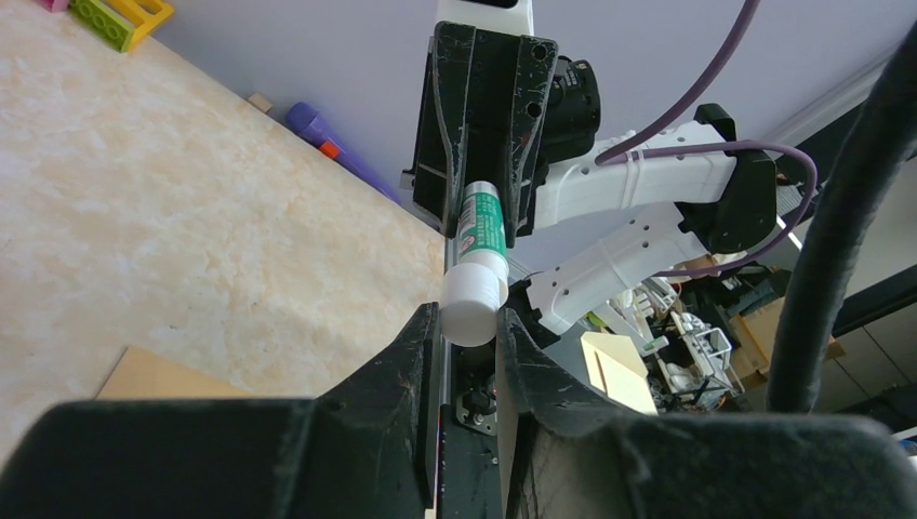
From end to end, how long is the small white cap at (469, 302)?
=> 2.7 centimetres
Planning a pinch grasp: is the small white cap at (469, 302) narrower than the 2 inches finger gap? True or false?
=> True
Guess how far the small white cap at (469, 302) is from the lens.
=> 14.4 centimetres
